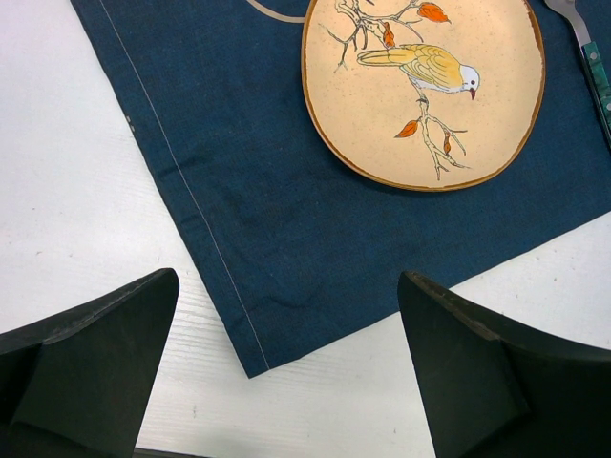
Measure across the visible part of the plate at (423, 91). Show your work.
Physical size ≈ 19.0 cm
Edges: (305, 95), (541, 95)
Size in the image = 541 - 305 = 236 px
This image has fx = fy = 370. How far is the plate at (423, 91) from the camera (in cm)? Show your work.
Distance = focal length * physical size / size in the image = 370 * 19.0 / 236 = 29.8 cm
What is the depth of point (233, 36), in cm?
29.3
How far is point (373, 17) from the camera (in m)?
0.298
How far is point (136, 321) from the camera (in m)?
0.113
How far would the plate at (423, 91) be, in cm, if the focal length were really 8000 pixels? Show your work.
Distance = focal length * physical size / size in the image = 8000 * 19.0 / 236 = 644.1 cm
